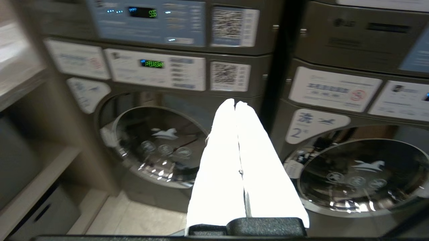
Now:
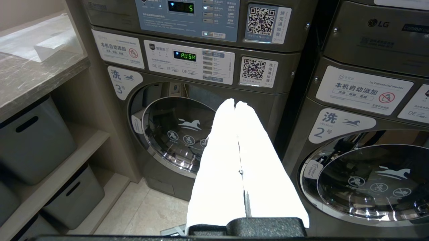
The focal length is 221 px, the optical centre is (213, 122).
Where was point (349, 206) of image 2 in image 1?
[329, 200]
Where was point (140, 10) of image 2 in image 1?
[97, 17]
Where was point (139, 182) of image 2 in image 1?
[118, 195]
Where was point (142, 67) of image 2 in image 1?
[107, 77]
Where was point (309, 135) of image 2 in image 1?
[287, 136]
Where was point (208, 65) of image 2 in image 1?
[177, 72]
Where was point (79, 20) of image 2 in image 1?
[29, 29]
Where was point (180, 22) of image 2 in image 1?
[142, 28]
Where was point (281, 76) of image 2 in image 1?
[254, 79]
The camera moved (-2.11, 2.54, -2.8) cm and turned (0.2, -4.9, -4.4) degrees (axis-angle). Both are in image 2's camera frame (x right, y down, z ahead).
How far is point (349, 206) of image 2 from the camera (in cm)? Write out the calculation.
Same point in image 1: (329, 200)
Lens distortion: small
Corrected for the turn = (329, 200) rotated by (-0.2, 4.9, 4.4) degrees = (348, 215)
Parallax in y = 215 − 206 = 9 px, too small to triangulate
Depth ≈ 88.5 cm
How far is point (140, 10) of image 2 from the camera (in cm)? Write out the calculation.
Same point in image 1: (97, 17)
Lens distortion: small
Corrected for the turn = (97, 17) rotated by (-0.2, 4.9, 4.4) degrees = (128, 14)
Parallax in x = 128 − 140 = -12 px
Pixels from centre = 128 − 213 = -85 px
Depth = (focal length × move right − pixels from centre × move ahead) ÷ parallax = (221 × (-2.11) − (-85) × (-2.8)) ÷ (-12) = (-466.31 − 238) ÷ (-12) = -704.31 ÷ (-12) = 58.7 cm
